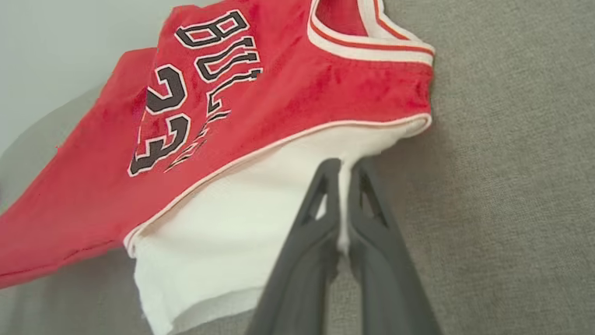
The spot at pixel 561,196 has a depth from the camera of 16.7 centimetres.
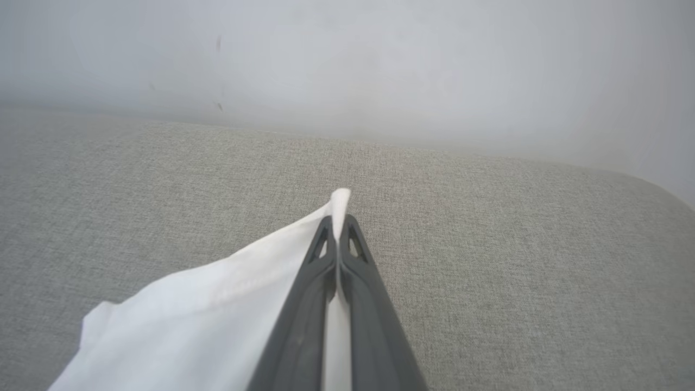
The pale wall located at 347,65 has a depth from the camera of 31.5 centimetres.
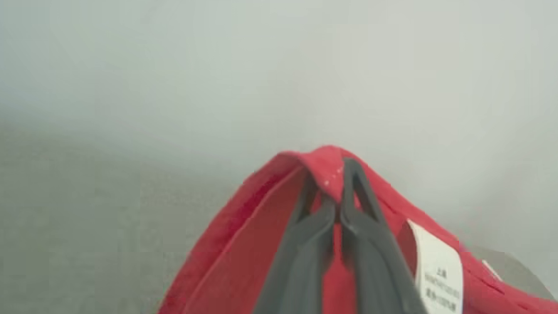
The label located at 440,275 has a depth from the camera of 11.5 centimetres.
